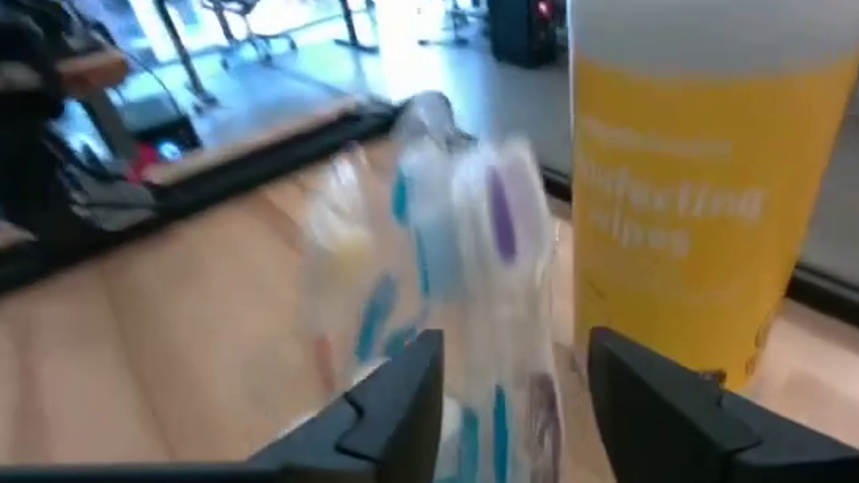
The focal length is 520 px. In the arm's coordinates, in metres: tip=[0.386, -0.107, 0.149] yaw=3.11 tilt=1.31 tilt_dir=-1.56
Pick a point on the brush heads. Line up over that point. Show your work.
Brush heads: at (479, 288)
Going straight down, the gripper lands: below the picture
Offset right in the picture: about -0.011 m
Offset up in the picture: about 0.037 m
Picture right, in the arm's axes = (cos(yaw), sin(yaw)) = (cos(3.11), sin(3.11)) = (-1.000, 0.032)
Picture up, in the arm's axes = (-sin(yaw), cos(yaw)) = (-0.032, -1.000)
Move = offset right * picture right + offset up * picture up = -0.011 * (-1.000, 0.032) + 0.037 * (-0.032, -1.000) = (0.010, -0.037) m
Target = tip + move = (0.386, -0.107) + (0.010, -0.037) = (0.396, -0.144) m
Distance to move = sqrt(0.010^2 + (-0.037)^2) = 0.038 m
Lined up before the move (within 0.02 m)? 0.038 >= 0.02, so no
